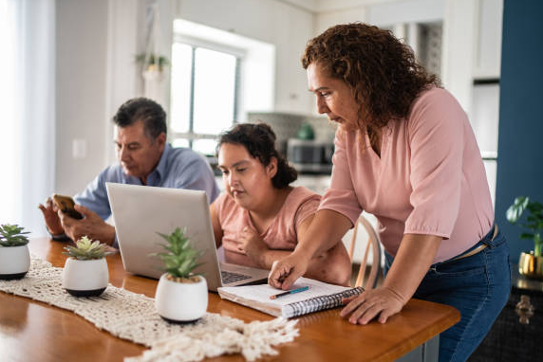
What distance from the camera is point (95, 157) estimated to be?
134 inches

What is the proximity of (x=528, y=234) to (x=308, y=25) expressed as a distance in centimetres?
356

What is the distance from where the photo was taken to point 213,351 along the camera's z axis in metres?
0.81

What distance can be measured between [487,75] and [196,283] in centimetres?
389

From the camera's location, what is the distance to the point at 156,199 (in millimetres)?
1232

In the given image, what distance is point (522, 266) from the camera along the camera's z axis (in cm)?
224

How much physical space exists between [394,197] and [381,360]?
56 cm

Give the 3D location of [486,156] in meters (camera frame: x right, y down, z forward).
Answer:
(1.74, -0.20, 4.09)

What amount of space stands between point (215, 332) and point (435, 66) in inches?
181

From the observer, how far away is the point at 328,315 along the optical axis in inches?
42.0

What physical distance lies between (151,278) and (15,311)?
1.25 feet

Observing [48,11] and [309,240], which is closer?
[309,240]

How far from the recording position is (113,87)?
3379 mm

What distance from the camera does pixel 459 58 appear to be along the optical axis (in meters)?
4.29

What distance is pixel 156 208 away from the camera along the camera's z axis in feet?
4.07

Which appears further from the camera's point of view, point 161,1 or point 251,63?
point 251,63

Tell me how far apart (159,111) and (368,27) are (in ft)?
3.86

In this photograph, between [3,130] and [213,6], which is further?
[213,6]

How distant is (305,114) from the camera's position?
17.5 ft

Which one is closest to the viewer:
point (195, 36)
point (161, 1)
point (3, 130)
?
point (3, 130)

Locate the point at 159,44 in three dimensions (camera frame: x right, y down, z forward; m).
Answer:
(-0.79, -0.96, 3.53)

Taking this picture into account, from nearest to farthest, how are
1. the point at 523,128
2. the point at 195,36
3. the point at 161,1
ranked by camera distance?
the point at 523,128 → the point at 161,1 → the point at 195,36

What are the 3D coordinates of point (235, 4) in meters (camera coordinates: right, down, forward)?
(-0.31, -1.52, 4.32)
